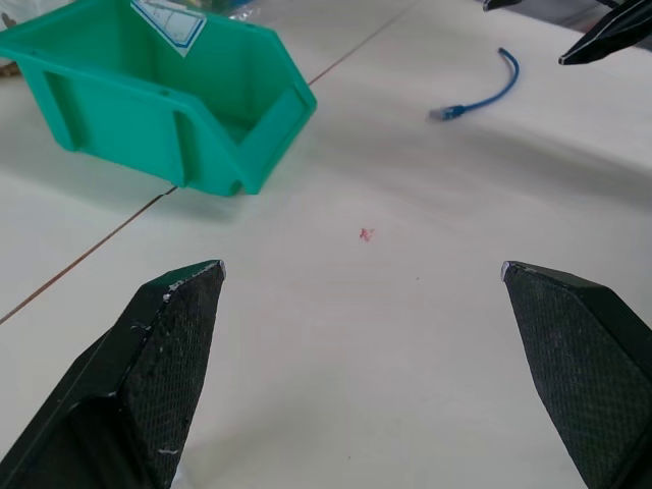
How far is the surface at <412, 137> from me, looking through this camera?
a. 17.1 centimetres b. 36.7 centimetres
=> b
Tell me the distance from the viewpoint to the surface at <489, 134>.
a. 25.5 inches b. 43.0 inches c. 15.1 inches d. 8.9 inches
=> c
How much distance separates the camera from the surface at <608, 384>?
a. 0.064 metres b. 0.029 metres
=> a
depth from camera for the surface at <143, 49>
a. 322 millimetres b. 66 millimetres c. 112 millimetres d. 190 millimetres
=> a
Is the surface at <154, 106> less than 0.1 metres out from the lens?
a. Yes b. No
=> b
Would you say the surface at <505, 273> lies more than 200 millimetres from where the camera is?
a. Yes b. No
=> b
